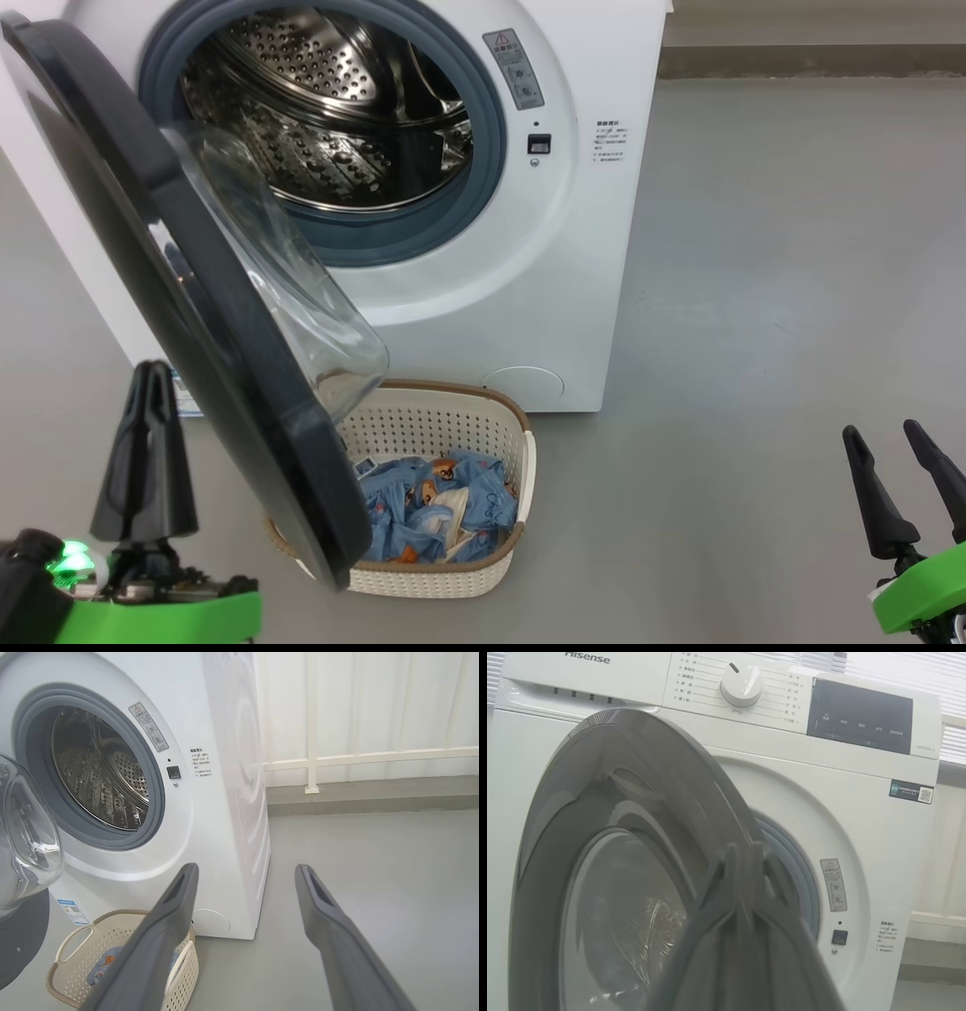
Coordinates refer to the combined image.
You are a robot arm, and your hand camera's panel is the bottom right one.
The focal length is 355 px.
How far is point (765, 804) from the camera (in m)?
0.493
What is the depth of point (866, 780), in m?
0.490
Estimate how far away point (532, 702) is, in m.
0.438
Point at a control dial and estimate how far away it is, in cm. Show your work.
Location: (740, 684)
Edges: (738, 707), (743, 665)
Apparent size = sqrt((743 - 738)^2 + (707 - 665)^2) = 42 px
True size: about 5.5 cm
Distance from the camera = focal length * true size / apparent size = 355 * 5.5 / 42 = 46.5 cm
